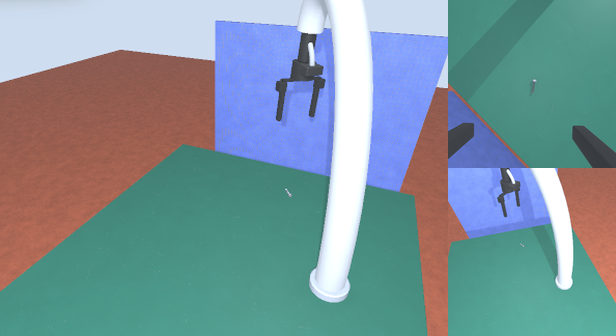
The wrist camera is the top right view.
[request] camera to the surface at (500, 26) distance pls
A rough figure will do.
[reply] Maybe 39 centimeters.
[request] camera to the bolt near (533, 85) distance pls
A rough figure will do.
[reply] Maybe 39 centimeters.
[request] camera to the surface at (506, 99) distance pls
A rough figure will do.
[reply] Maybe 39 centimeters.
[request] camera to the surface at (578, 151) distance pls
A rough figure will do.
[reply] Maybe 40 centimeters.
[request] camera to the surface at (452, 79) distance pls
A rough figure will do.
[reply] Maybe 39 centimeters.
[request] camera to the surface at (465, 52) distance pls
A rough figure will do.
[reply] Maybe 39 centimeters.
